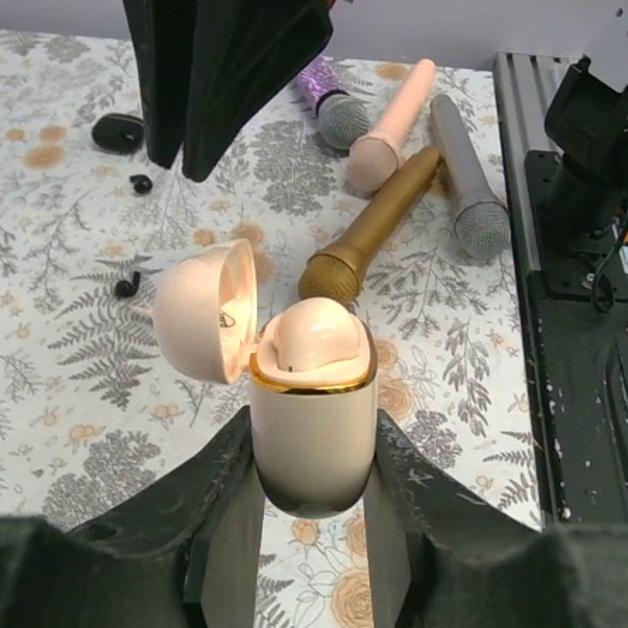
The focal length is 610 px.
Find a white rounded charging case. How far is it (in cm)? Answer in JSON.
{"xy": [308, 360], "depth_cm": 10.0}
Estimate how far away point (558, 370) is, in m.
0.474
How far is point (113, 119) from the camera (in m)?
0.617
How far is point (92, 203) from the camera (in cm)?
57.6
